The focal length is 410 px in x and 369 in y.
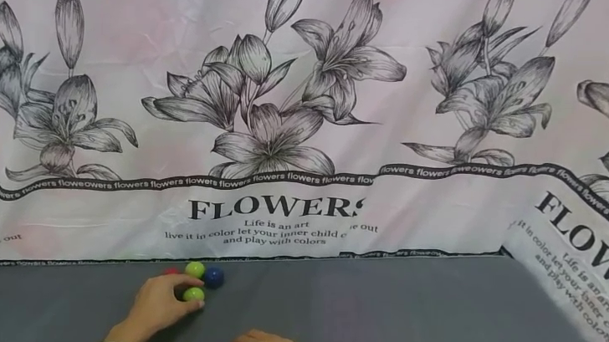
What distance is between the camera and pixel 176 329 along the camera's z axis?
583mm

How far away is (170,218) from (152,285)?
134 millimetres

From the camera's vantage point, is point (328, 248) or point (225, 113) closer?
point (225, 113)

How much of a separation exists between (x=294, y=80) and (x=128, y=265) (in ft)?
1.507

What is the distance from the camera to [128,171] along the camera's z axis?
56.3 centimetres

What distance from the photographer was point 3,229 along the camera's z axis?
1.889ft

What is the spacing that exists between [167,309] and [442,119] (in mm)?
544

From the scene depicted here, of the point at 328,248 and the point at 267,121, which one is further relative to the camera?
the point at 328,248

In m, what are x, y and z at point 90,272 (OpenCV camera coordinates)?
(-0.378, 0.199, 0.654)

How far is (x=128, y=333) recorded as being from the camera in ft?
1.555

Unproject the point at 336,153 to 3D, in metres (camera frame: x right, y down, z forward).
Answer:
(0.044, -0.028, 0.620)

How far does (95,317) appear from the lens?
563 millimetres

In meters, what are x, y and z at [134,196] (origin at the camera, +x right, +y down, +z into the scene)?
(-0.263, 0.042, 0.594)

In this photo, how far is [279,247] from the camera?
72.8 centimetres

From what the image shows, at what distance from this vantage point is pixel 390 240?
2.502ft

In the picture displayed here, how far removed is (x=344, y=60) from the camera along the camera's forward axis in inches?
21.97

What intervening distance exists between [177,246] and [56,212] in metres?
0.212

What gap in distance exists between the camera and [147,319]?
1.646 feet

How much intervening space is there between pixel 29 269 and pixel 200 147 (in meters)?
0.420

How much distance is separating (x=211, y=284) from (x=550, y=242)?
1.857 ft
